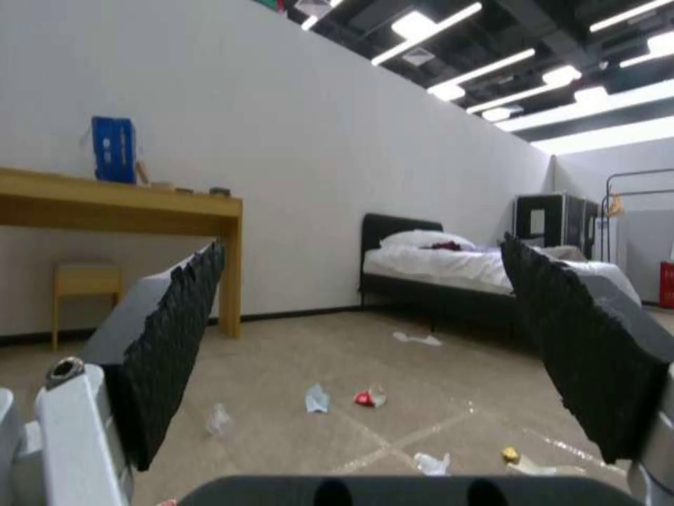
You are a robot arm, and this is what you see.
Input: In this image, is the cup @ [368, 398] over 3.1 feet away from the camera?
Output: yes
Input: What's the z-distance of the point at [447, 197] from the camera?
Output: Close to 15.5 feet.
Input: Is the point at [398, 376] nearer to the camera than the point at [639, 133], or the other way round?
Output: The point at [398, 376], by the look of it.
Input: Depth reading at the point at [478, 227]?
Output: 17.1 feet.
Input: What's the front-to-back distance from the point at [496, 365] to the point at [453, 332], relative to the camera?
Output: The point at [453, 332] sits 2.6 feet further back.
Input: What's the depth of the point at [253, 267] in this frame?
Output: 10.0 feet.
